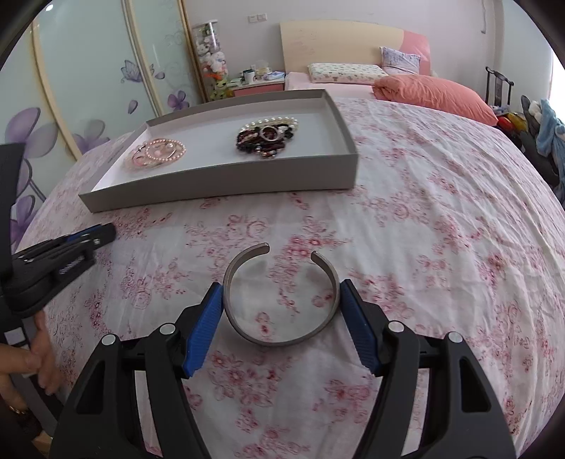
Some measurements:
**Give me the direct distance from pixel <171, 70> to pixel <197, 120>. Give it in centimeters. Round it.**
167 centimeters.

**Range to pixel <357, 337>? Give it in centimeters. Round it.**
8 centimeters.

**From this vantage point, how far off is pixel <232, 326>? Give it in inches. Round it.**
5 inches.

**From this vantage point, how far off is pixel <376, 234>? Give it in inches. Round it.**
6 inches.

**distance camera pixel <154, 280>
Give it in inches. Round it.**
6 inches.

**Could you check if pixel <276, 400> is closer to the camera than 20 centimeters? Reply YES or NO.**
YES.

